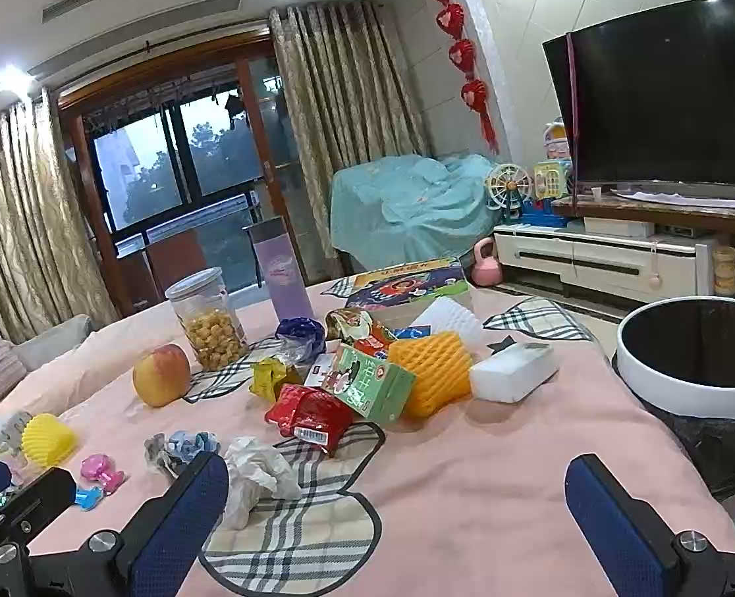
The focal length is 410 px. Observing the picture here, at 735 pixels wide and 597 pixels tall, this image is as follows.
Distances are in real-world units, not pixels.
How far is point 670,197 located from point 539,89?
3.453 ft

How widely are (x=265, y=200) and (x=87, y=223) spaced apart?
1972mm

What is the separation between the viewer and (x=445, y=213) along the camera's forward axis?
2099mm

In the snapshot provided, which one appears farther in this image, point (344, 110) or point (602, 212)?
point (344, 110)

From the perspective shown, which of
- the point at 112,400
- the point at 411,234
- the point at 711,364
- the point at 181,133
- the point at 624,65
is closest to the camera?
the point at 711,364

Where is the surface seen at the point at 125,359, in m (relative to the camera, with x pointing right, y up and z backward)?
(-1.049, -0.237, -1.516)

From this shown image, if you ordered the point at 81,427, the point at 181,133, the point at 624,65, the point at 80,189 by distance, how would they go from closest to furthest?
the point at 81,427 → the point at 624,65 → the point at 80,189 → the point at 181,133

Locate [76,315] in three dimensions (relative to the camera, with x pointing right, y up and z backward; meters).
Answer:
(-1.972, -0.061, -2.233)

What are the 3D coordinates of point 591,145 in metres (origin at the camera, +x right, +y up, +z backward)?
(0.950, 0.688, -1.479)

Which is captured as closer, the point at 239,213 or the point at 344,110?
the point at 344,110

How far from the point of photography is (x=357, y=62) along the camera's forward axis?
2.695m

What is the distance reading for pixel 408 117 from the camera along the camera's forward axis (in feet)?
9.622

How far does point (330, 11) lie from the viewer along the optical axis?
8.263 ft

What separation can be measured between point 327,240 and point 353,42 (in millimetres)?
1560

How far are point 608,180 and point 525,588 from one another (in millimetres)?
1751

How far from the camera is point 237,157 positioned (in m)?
3.906

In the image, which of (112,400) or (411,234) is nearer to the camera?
(112,400)

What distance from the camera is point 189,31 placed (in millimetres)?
2246

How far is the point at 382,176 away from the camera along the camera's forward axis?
2521 millimetres

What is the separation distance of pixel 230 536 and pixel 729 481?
393 millimetres

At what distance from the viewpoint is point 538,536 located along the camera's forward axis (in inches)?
7.65

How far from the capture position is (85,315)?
7.396 feet

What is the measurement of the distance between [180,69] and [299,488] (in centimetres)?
320.2
